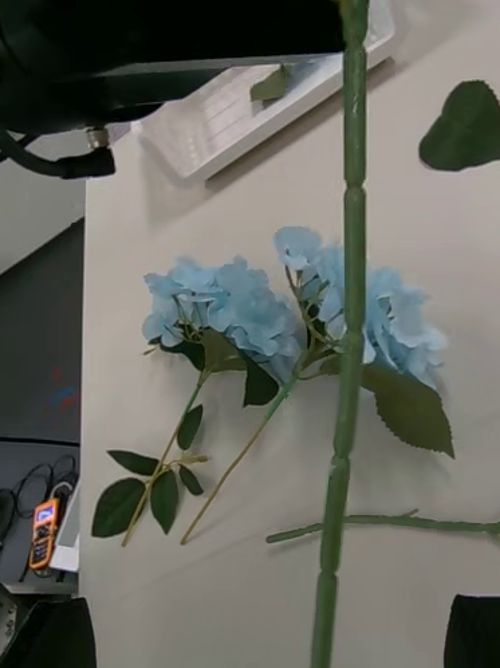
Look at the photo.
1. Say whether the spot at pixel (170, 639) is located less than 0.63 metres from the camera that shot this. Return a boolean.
True
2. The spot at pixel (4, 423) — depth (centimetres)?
Roughly 221.8 centimetres from the viewpoint.
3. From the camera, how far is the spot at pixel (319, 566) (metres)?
It's roughly 0.377 metres from the lens.
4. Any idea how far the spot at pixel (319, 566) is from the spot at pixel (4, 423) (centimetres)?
approx 214.8 centimetres
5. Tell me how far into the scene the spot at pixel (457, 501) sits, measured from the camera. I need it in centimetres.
I'd estimate 35.2 centimetres.
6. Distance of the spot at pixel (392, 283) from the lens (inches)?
Roughly 13.5 inches.
